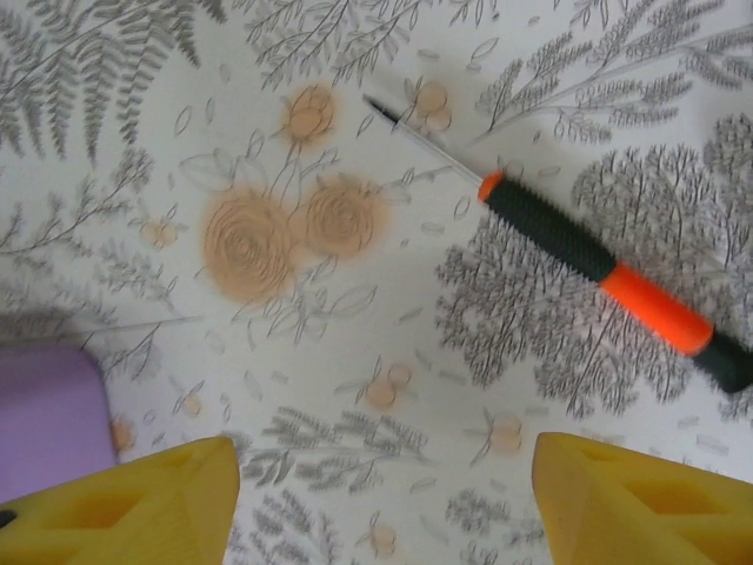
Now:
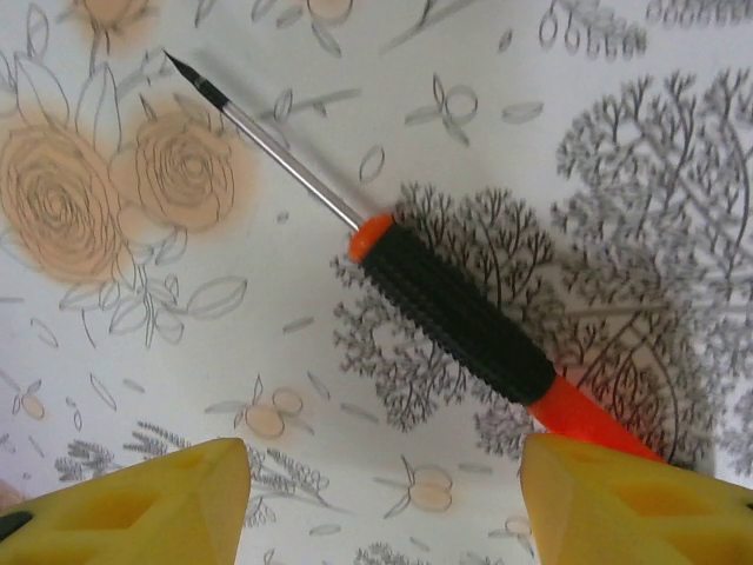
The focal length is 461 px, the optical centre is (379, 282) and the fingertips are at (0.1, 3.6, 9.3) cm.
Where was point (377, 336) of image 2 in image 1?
[465, 317]
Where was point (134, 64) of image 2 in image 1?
[315, 158]
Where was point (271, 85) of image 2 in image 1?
[401, 166]
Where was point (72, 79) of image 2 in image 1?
[273, 169]
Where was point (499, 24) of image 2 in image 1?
[533, 129]
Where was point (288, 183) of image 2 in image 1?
[410, 221]
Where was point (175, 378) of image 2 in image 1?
[314, 367]
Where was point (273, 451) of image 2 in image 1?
[386, 417]
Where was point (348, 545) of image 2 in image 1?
[442, 496]
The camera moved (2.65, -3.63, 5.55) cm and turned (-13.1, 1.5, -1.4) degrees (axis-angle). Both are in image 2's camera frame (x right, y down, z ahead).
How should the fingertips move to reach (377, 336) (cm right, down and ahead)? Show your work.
Same point in image 1: (465, 317)
Lens distortion: small
With the camera's turn undone = (465, 317) rotated by (13.1, -1.5, 1.4) degrees = (454, 213)
Shift in y = 213 - 336 = -123 px
Pixels from centre = 213 - 282 = -69 px
Depth = (focal length · move down - pixels from centre · move ahead) / shift = (461 · (-3.63) - (-69) · 5.55) / (-123) = (-1673.43 - (-382.95)) / (-123) = -1290.48 / (-123) = 10.5 cm
Right of the camera = (x - centre x) · depth / focal length = (377 - 379) · 10.5 / 461 = 0.0 cm
Down from the camera = (y - centre y) · depth / focal length = (336 - 282) · 10.5 / 461 = 1.2 cm
Offset = (right, down, depth) - fingertips = (0.0, 1.2, 10.5) - (0.1, 3.6, 9.3) = (-0.1, -2.4, 1.2) cm
Between the fingers? no
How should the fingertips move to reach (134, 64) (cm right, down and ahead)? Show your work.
Same point in image 1: (315, 158)
Lens distortion: small
With the camera's turn undone = (315, 158) rotated by (13.1, -1.5, 1.4) degrees = (301, 33)
Shift in x = 301 - 134 = 167 px
Pixels from centre = 301 - 379 = -78 px
Depth = (focal length · move right - pixels from centre · move ahead) / shift = (461 · 2.65 - (-78) · 5.55) / 167 = (1221.65 - (-432.9)) / 167 = 1654.55 / 167 = 9.9 cm
Right of the camera = (x - centre x) · depth / focal length = (134 - 379) · 9.9 / 461 = -5.3 cm
Down from the camera = (y - centre y) · depth / focal length = (64 - 282) · 9.9 / 461 = -4.7 cm
Offset = (right, down, depth) - fingertips = (-5.3, -4.7, 9.9) - (0.1, 3.6, 9.3) = (-5.4, -8.3, 0.6) cm
Between the fingers? no
